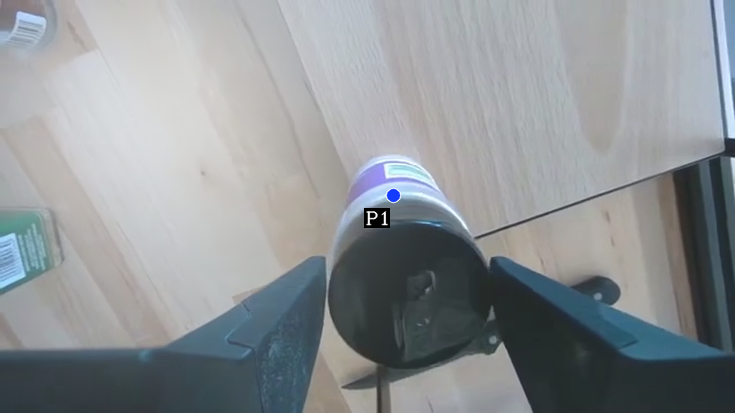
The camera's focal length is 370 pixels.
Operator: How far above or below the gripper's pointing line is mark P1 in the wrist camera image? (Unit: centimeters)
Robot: 1.8 up
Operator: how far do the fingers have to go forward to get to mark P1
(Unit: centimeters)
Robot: 1.6
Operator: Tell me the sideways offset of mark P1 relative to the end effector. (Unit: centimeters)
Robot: 0.5 left
